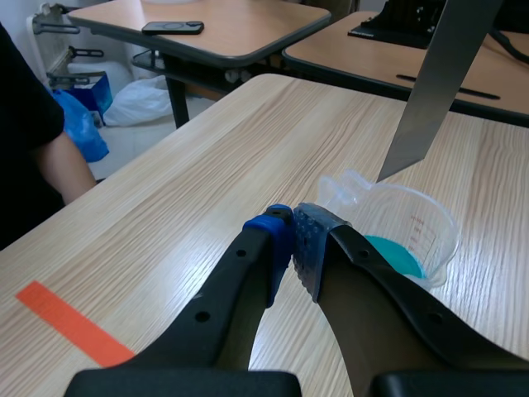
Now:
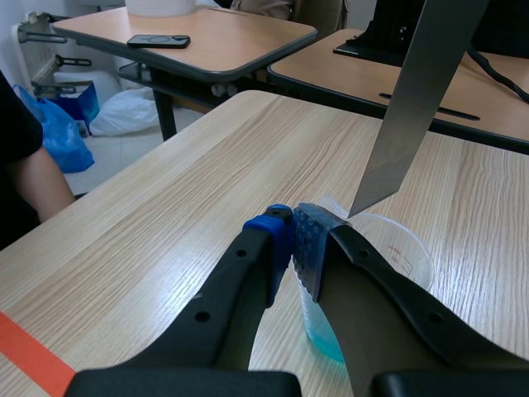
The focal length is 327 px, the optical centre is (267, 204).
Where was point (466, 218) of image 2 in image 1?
[487, 195]
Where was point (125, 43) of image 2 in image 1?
[139, 30]
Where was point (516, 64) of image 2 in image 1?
out of view
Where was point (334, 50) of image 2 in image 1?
[348, 33]
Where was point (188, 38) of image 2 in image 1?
[201, 24]
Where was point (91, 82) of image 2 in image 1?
[104, 72]
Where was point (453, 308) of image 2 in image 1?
[474, 279]
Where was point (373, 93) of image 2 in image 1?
[389, 75]
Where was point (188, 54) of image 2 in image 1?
[201, 39]
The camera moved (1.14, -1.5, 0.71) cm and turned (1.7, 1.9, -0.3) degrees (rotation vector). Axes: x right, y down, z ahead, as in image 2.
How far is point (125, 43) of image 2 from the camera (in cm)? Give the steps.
Match in image 1: (139, 30)
Lens distortion: small
Corrected for the turn = (139, 30) rotated by (-1.7, -1.9, 0.3) degrees = (129, 39)
Shift in x = 129 - 125 = 4 px, too small to triangulate
Estimated depth ≈ 98.4 cm
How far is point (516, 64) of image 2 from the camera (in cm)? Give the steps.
Match in image 1: out of view, so can't triangulate
Estimated depth ≈ 76.8 cm
